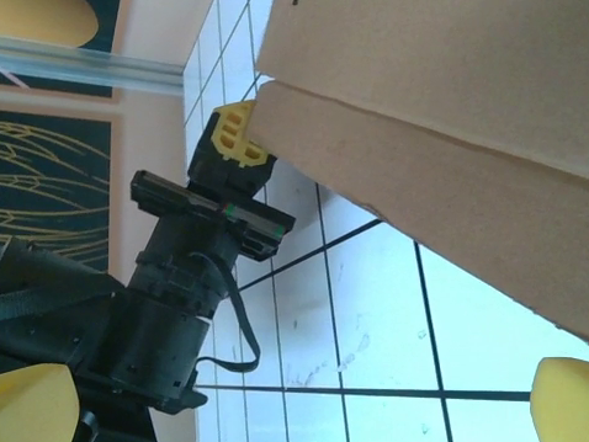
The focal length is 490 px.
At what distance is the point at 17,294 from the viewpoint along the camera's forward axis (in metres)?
0.236

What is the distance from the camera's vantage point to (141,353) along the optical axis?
10.52 inches

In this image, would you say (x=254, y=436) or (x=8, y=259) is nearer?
(x=8, y=259)

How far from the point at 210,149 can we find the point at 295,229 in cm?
12.5

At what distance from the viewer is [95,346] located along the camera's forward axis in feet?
0.847

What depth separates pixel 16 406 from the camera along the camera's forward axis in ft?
0.252

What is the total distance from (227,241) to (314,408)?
0.152 metres

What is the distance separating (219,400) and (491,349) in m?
0.427

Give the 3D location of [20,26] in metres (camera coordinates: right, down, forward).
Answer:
(-0.417, -0.296, 0.725)

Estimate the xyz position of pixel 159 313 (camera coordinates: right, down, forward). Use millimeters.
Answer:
(-76, 52, 276)

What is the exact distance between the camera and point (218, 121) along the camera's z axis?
0.318 meters

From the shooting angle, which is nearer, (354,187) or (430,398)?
(354,187)

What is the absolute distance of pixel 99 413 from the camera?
0.255m

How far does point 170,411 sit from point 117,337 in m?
0.058

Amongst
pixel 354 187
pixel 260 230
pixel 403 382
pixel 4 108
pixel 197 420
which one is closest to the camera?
pixel 354 187

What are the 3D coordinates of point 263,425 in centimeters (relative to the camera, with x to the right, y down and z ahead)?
(-2.9, 19.0, 45.7)

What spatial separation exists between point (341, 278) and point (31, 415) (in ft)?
0.873

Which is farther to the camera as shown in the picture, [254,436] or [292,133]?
[254,436]

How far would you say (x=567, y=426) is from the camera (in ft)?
0.274

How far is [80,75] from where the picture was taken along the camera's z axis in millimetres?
798

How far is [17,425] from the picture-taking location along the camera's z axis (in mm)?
77

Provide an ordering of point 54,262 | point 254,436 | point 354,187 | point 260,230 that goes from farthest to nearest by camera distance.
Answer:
1. point 254,436
2. point 260,230
3. point 54,262
4. point 354,187

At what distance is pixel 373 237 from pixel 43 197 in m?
0.616
